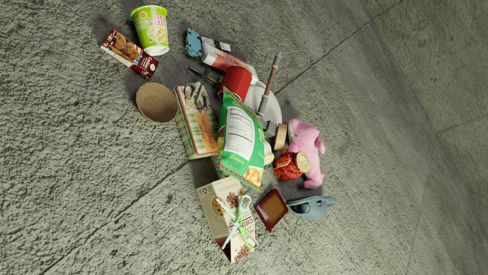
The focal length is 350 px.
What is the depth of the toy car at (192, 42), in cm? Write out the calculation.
Endpoints: (192, 29), (192, 57)
True span ≈ 8.6 cm
Apparent span = 57 − 29 = 28 px
Depth = focal length × true span / apparent span = 350 × 8.6 / 28 = 107.5 cm
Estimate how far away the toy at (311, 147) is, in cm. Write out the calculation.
Endpoints: (306, 123), (305, 188)
True span ≈ 23.0 cm
Apparent span = √((306 − 305)² + (188 − 123)²) = 65 px
Depth = focal length × true span / apparent span = 350 × 23.0 / 65 = 123.8 cm
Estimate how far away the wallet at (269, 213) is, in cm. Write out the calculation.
Endpoints: (276, 188), (269, 232)
True span ≈ 13.7 cm
Apparent span = √((276 − 269)² + (232 − 188)²) = 45 px
Depth = focal length × true span / apparent span = 350 × 13.7 / 45 = 106.6 cm
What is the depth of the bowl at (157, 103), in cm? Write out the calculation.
Endpoints: (135, 102), (177, 102)
True span ≈ 10.8 cm
Apparent span = 177 − 135 = 42 px
Depth = focal length × true span / apparent span = 350 × 10.8 / 42 = 90.0 cm
